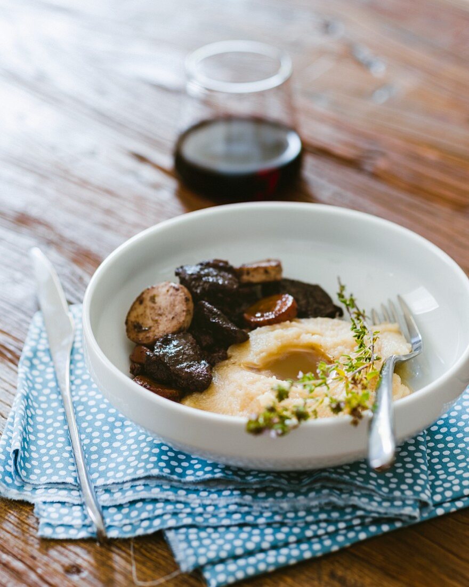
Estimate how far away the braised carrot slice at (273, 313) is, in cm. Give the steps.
Opposite edges: (243, 315), (296, 304)
Actual size: about 3.0 cm
Size in the image = sqrt((296 - 243)^2 + (315 - 304)^2) = 54 px
Focal length: about 1020 px
Depth = focal length * actual size / size in the image = 1020 * 3.0 / 54 = 56.7 cm
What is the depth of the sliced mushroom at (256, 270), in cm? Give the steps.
Opposite edges: (239, 276), (282, 269)
Actual size: about 2.4 cm
Size in the image = sqrt((282 - 239)^2 + (276 - 269)^2) = 44 px
Depth = focal length * actual size / size in the image = 1020 * 2.4 / 44 = 55.6 cm
